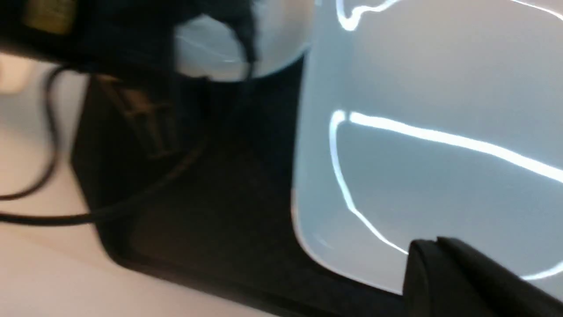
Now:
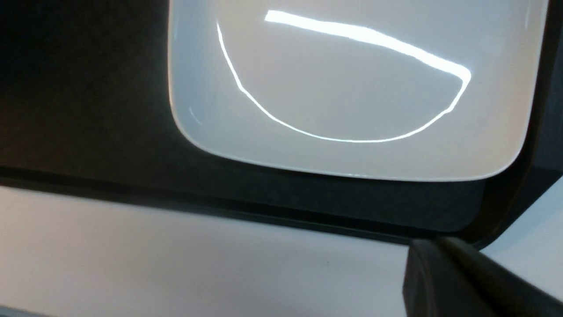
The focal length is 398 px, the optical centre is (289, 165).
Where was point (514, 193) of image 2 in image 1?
out of view
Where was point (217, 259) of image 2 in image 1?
out of view
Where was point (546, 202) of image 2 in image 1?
out of view
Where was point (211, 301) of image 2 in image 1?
out of view
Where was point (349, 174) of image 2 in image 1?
hidden
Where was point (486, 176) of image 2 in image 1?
out of view
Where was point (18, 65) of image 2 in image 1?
[171, 173]
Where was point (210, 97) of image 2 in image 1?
[326, 214]
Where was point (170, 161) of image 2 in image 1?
[284, 269]
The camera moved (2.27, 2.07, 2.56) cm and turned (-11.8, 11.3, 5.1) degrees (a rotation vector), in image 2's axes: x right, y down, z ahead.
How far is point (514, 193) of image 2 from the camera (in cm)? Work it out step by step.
Same point in image 1: out of view, so can't triangulate
Depth by eye ~ 27.0 cm
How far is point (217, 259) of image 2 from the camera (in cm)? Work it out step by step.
Same point in image 1: out of view, so can't triangulate
Depth by eye ~ 28.4 cm
